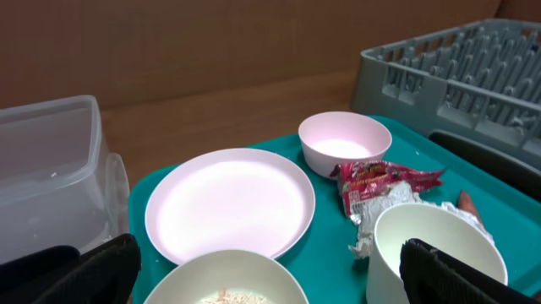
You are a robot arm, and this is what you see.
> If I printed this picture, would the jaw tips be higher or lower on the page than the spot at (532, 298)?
In the picture, the jaw tips appear higher than the spot at (532, 298).
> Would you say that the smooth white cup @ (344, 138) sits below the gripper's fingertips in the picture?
No.
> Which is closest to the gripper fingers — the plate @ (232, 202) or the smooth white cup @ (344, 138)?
Go with the plate.
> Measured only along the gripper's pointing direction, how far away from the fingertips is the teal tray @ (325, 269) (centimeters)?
11.2 cm forward.
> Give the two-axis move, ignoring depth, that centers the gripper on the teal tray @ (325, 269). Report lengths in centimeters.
Just 5.2 cm to the right and 14.0 cm down.
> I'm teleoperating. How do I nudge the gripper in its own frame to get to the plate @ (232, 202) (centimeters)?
In the end effector's own frame, reaching the plate @ (232, 202) takes a move of 4.6 cm to the left, 12.4 cm down and 19.6 cm forward.
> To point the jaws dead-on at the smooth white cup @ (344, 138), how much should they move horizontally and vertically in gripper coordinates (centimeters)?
In the tool frame, pointing the fingers straight at the smooth white cup @ (344, 138) calls for a shift of 11.0 cm to the right and 9.0 cm down.
